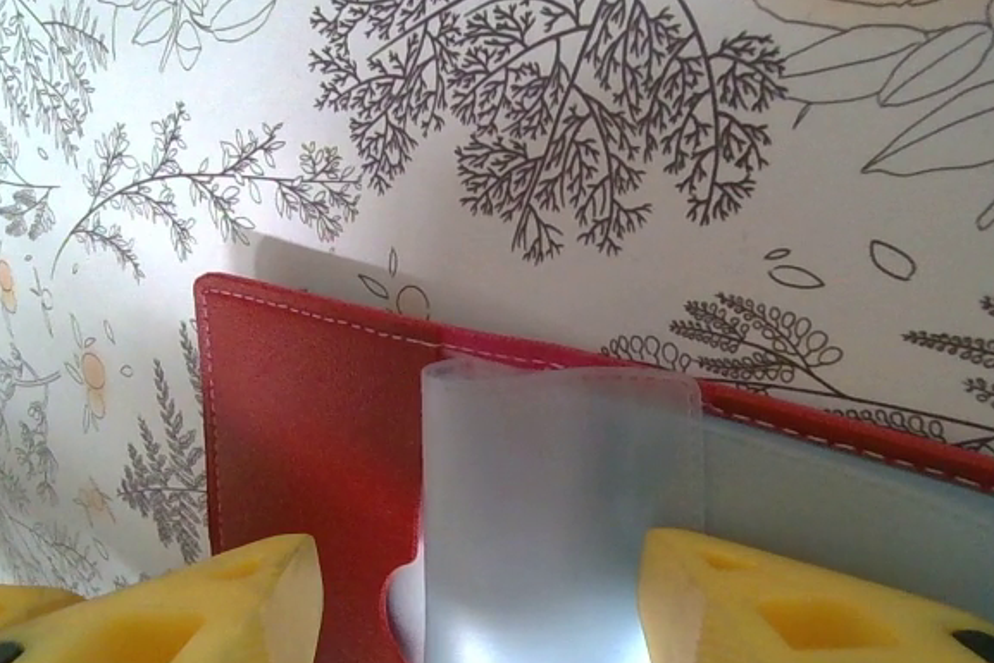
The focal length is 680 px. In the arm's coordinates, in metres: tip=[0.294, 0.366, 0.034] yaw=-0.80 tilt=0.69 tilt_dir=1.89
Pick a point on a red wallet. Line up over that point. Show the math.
Red wallet: pixel (314, 402)
Where the gripper would land: (514, 538)
Offset right in the picture ~ -0.048 m
Offset up in the picture ~ 0.013 m
Picture right, in the arm's axes = (cos(yaw), sin(yaw)) = (cos(-0.80), sin(-0.80)) = (0.697, -0.717)
Picture up, in the arm's axes = (-sin(yaw), cos(yaw)) = (0.717, 0.697)
Move = offset right * picture right + offset up * picture up = -0.048 * (0.697, -0.717) + 0.013 * (0.717, 0.697) = (-0.024, 0.043) m
Goal = tip + move = (0.294, 0.366) + (-0.024, 0.043) = (0.270, 0.409) m
Distance to move = sqrt((-0.024)**2 + 0.043**2) = 0.049 m
Already lined up (within 0.02 m)? 0.049 >= 0.02, so no
